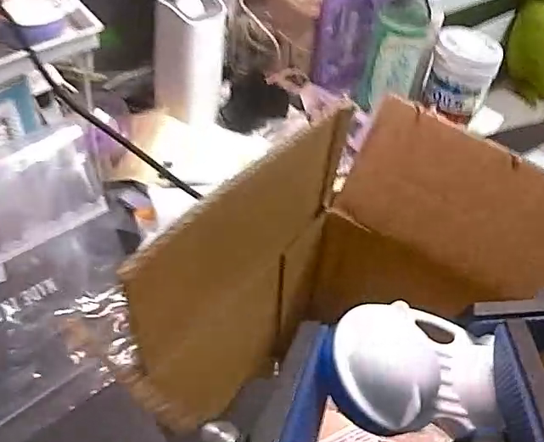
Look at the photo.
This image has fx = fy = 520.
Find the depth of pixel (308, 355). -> about 106 millimeters
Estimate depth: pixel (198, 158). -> about 423 millimeters
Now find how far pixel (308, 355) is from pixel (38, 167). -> about 264 millimeters
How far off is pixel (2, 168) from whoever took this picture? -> about 294 millimeters
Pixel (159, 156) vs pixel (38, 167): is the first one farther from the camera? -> yep
